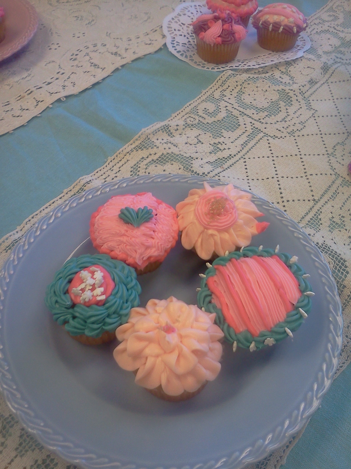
The span of the teal frosting ring @ (x=280, y=327) from edge to edge is 0.077 m.
The span of the peach frosted cupcake @ (x=170, y=348) from edge to edge is 0.069 m.
The span of the cupcake @ (x=256, y=296) from edge to edge is 0.077 m.
